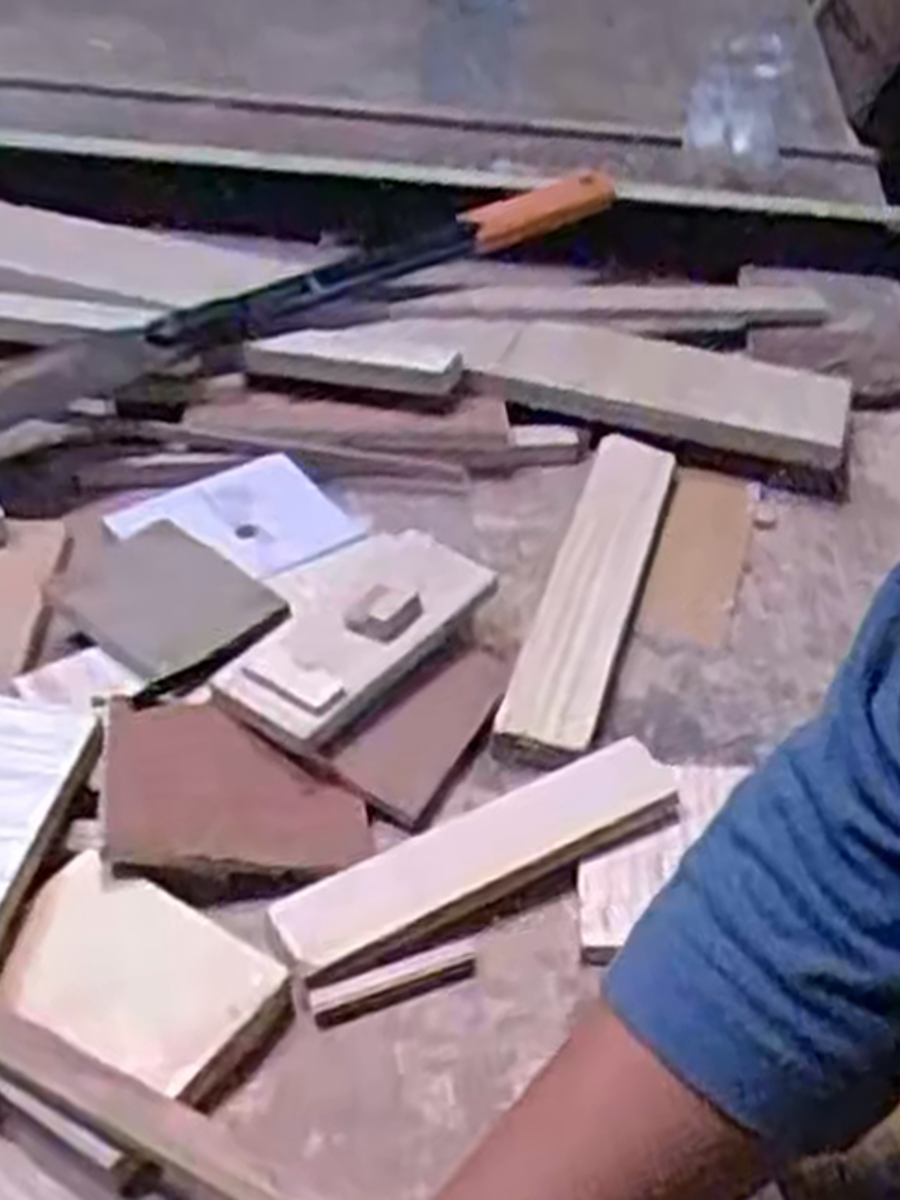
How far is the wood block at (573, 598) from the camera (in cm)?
71.8
